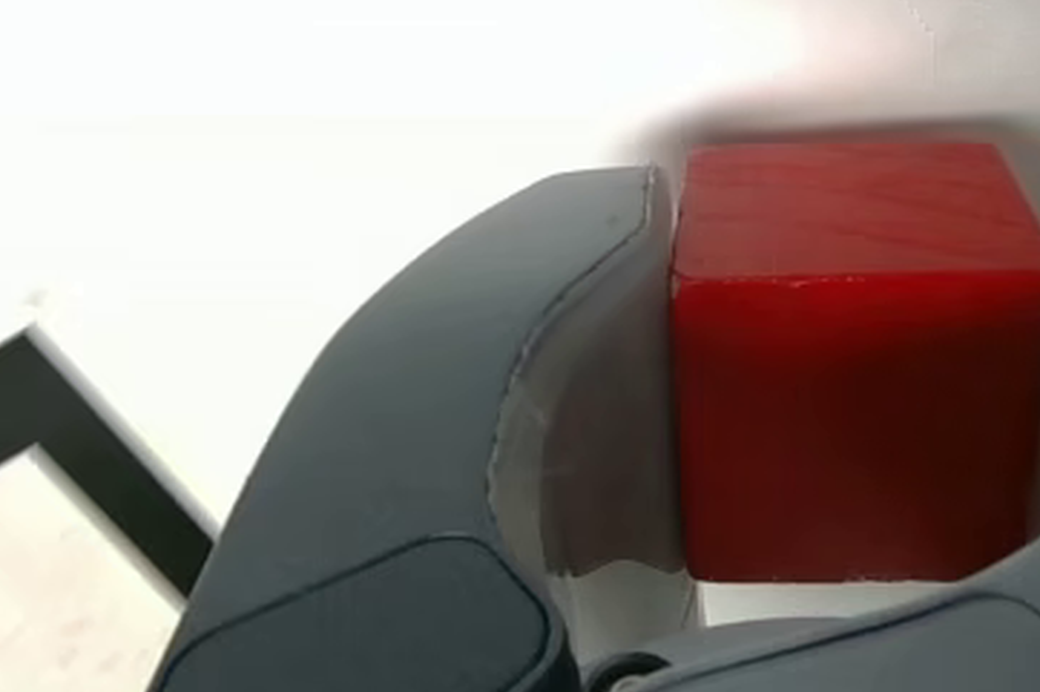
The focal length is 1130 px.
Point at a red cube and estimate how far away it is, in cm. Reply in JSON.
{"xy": [863, 282], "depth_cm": 11.0}
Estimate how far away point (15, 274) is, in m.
0.18
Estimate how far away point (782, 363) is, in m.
0.11
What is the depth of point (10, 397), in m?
0.19
